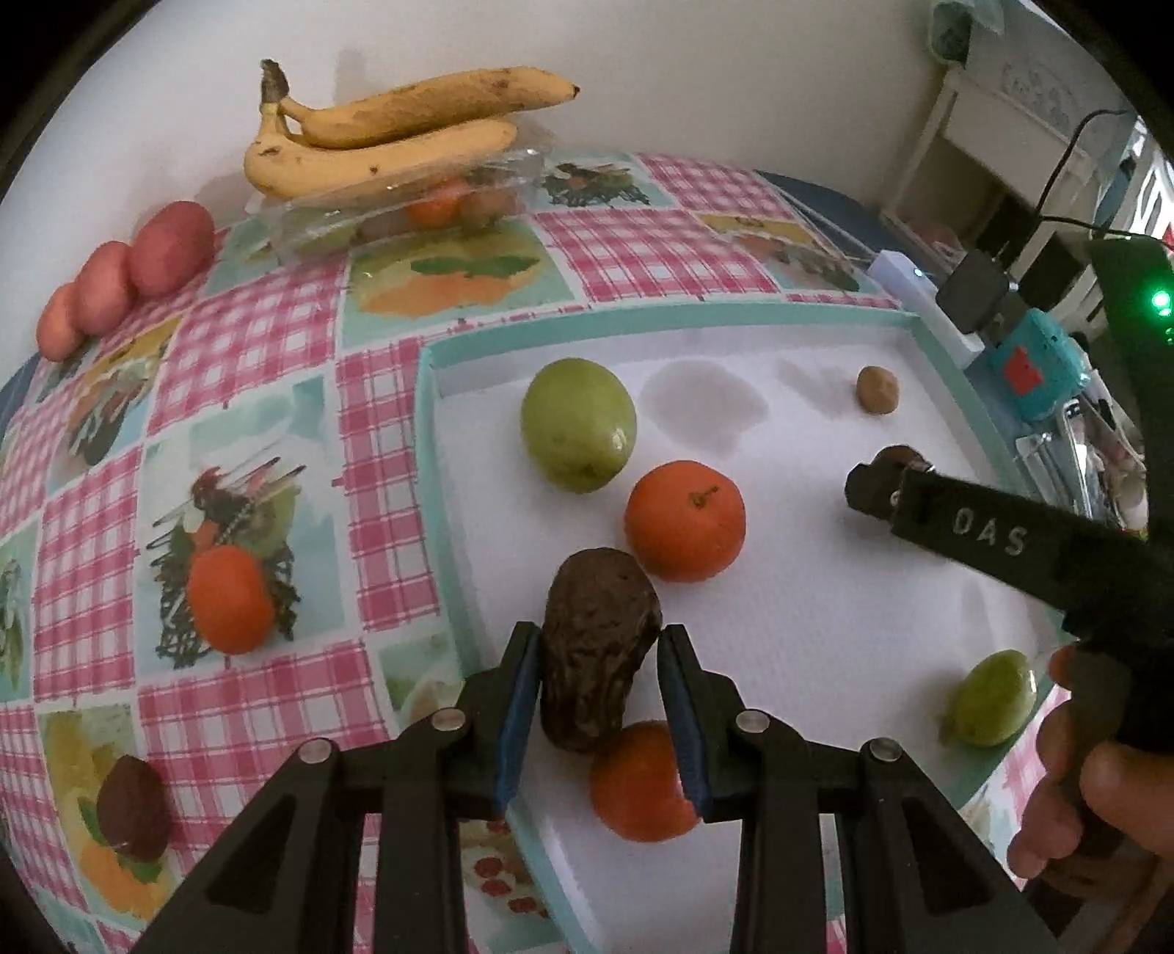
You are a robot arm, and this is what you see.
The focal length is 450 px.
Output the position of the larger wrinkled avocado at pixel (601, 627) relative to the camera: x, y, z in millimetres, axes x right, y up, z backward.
[2, -27, -108]

